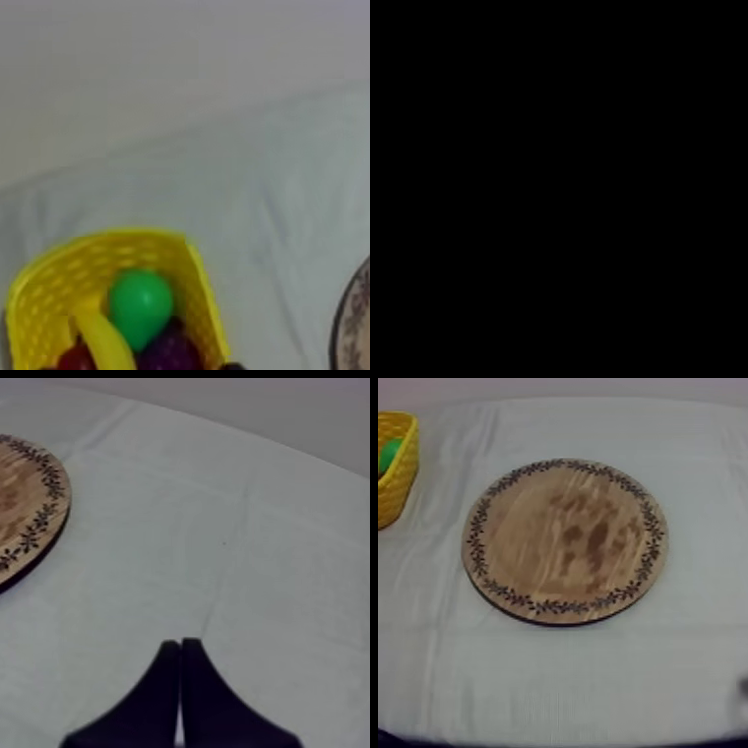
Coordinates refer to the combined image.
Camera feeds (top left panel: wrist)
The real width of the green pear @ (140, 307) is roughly 2.8 inches.
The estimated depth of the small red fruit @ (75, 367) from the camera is 18.6 inches.
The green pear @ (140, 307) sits 18.5 inches from the camera.
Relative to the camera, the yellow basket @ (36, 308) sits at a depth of 18.2 inches.
